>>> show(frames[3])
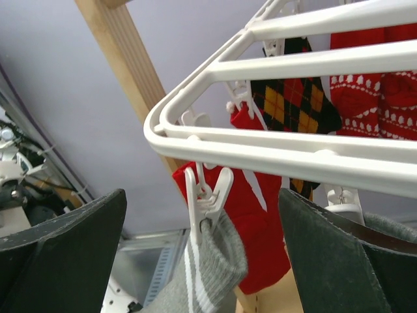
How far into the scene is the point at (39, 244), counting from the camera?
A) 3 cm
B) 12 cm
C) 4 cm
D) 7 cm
D)
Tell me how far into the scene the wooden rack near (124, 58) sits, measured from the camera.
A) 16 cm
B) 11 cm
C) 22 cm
C)
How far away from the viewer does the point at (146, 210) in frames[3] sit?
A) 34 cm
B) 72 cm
B)
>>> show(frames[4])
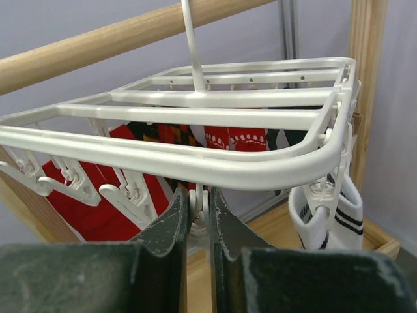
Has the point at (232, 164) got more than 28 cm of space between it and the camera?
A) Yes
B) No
B)
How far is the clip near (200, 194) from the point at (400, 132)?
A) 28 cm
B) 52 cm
B)
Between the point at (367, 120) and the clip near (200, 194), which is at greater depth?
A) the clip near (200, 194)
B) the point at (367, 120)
B)
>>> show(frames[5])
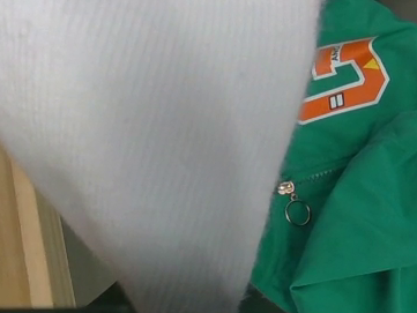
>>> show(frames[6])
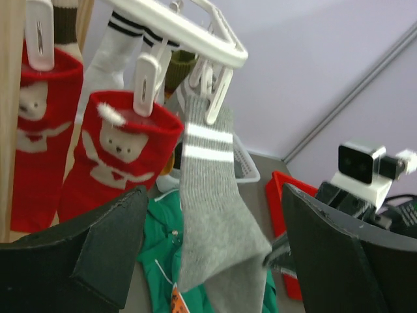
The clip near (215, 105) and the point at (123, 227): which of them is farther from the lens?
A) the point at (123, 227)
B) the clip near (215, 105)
B)
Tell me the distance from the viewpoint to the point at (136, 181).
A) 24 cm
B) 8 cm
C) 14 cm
A)
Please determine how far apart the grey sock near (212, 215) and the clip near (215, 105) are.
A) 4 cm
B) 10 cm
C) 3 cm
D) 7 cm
B)
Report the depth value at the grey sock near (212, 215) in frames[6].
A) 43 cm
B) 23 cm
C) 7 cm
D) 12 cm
B)
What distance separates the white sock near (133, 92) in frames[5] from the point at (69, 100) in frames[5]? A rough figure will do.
1 cm
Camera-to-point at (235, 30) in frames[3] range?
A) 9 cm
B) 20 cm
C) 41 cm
C)
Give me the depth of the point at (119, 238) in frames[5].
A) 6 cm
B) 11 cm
A)
